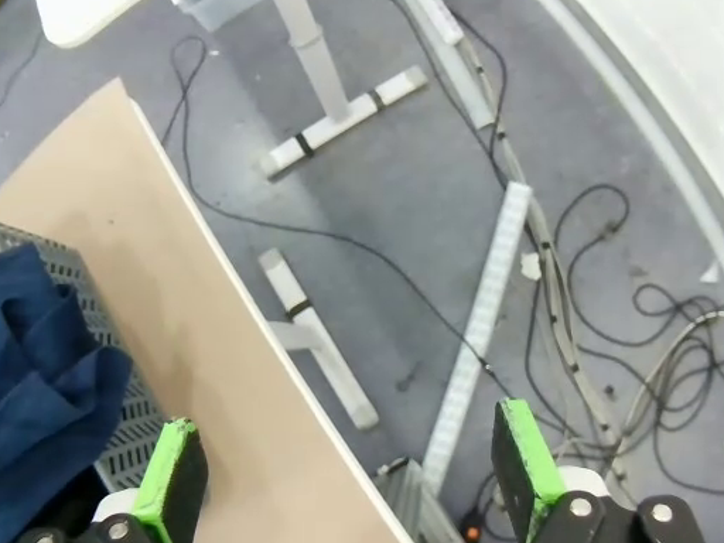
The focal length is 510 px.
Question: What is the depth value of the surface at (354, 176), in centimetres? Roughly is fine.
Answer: Somewhere near 134 cm.

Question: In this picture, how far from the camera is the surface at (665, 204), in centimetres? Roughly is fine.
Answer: Estimated at 122 cm.

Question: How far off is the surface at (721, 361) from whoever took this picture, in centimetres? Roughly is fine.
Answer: It's 114 cm away.

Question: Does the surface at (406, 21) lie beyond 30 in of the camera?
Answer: yes

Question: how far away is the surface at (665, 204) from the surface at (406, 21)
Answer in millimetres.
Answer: Roughly 884 mm in a straight line.

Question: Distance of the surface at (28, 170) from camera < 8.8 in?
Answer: no

